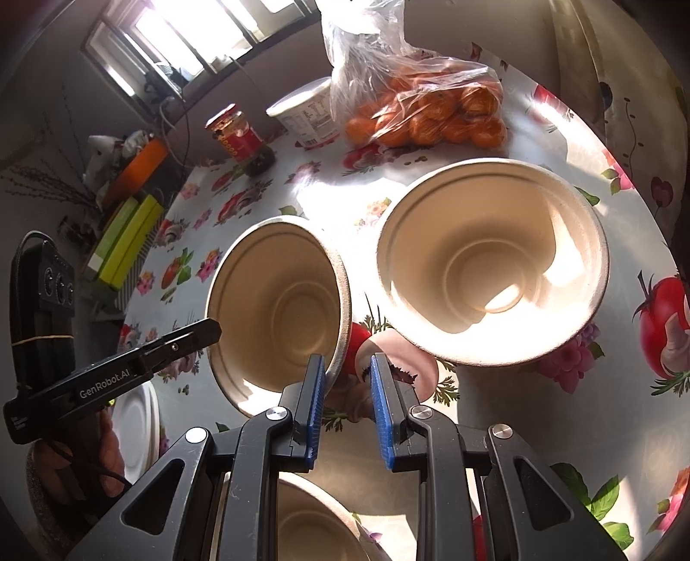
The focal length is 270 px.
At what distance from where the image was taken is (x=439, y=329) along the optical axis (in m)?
0.14

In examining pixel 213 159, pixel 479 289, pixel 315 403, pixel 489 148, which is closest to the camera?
pixel 315 403

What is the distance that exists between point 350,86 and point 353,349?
292mm

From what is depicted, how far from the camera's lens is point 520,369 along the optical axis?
0.12 meters

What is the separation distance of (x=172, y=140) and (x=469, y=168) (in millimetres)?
825

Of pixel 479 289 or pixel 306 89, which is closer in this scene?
pixel 479 289

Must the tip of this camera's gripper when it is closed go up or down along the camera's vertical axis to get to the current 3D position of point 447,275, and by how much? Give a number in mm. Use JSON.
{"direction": "up", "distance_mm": 48}

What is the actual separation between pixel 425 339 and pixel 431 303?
0.05 meters

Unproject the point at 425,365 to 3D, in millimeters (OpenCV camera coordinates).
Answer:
(49, 44, 151)

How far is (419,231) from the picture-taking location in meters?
0.16

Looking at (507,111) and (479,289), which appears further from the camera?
(507,111)

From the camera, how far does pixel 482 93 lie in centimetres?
17.6

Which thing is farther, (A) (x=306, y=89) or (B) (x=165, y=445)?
(A) (x=306, y=89)

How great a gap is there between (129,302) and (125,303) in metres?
0.01

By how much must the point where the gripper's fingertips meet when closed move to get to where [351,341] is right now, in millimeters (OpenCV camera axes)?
(4, -3, 54)

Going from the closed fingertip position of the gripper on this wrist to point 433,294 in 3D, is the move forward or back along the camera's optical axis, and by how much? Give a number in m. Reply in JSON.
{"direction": "forward", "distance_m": 0.028}

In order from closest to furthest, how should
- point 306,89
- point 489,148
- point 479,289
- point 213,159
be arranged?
1. point 479,289
2. point 489,148
3. point 306,89
4. point 213,159

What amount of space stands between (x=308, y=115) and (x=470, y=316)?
349 millimetres

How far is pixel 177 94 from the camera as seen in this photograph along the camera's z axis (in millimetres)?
467

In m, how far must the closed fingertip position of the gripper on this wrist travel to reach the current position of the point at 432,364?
0.06

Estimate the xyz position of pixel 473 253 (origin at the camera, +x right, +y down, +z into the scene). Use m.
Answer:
(0.087, -0.027, 0.164)

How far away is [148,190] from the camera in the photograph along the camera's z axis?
57.6cm

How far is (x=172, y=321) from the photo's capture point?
0.32 metres

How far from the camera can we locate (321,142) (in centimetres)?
36.8

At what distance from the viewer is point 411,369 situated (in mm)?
154

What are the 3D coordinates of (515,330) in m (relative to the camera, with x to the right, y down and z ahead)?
(0.098, 0.021, 0.128)

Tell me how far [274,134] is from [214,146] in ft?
0.71
